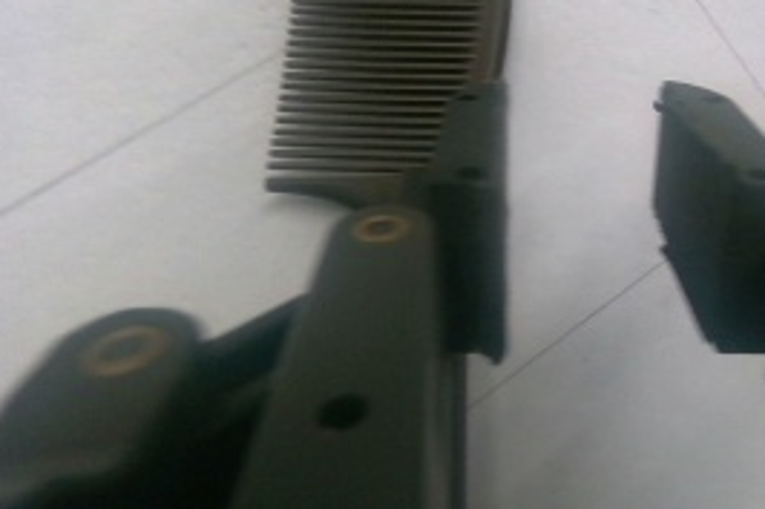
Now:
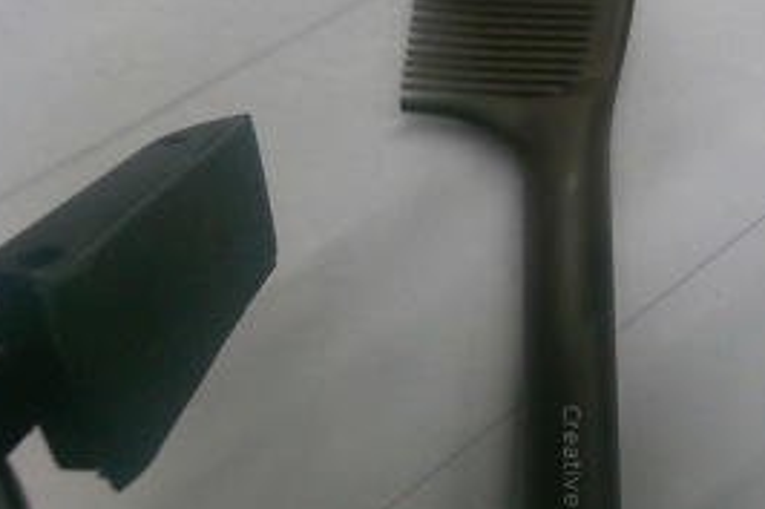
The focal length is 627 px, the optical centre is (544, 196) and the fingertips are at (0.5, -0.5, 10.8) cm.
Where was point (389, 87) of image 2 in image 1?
[260, 164]
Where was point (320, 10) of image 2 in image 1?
[196, 88]
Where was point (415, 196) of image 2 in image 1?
[283, 271]
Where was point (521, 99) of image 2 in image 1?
[384, 175]
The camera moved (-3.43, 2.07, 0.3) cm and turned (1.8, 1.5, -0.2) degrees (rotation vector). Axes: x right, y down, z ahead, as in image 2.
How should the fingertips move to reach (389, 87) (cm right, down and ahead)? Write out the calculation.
Match in image 1: (260, 164)
Lens distortion: small
Corrected for the turn = (260, 164) rotated by (-1.8, -1.5, 0.2) degrees = (240, 182)
Parallax in x = 240 - 389 = -149 px
Pixels from centre = 240 - 544 = -304 px
Depth = (focal length * move right - pixels from centre * move ahead) / parallax = (627 * (-3.43) - (-304) * 0.3) / (-149) = (-2150.61 - (-91.2)) / (-149) = -2059.41 / (-149) = 13.8 cm
Right of the camera = (x - centre x) * depth / focal length = (389 - 544) * 13.8 / 627 = -3.4 cm
Down from the camera = (y - centre y) * depth / focal length = (87 - 196) * 13.8 / 627 = -2.4 cm
Offset = (right, down, depth) - fingertips = (-3.4, -2.4, 13.8) - (0.5, -0.5, 10.8) = (-3.9, -1.9, 3.0) cm
Between the fingers? no
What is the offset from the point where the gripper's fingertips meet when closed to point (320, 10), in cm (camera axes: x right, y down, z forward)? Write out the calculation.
Match in image 1: (196, 88)
Lens distortion: small
Corrected for the turn = (196, 88) rotated by (-1.8, -1.5, 0.2) degrees = (176, 105)
Parallax in x = 176 - 320 = -144 px
Pixels from centre = 176 - 544 = -368 px
Depth = (focal length * move right - pixels from centre * move ahead) / parallax = (627 * (-3.43) - (-368) * 0.3) / (-144) = (-2150.61 - (-110.4)) / (-144) = -2040.21 / (-144) = 14.2 cm
Right of the camera = (x - centre x) * depth / focal length = (320 - 544) * 14.2 / 627 = -5.1 cm
Down from the camera = (y - centre y) * depth / focal length = (10 - 196) * 14.2 / 627 = -4.2 cm
Offset = (right, down, depth) - fingertips = (-5.1, -4.2, 14.2) - (0.5, -0.5, 10.8) = (-5.6, -3.7, 3.4) cm
Between the fingers? no
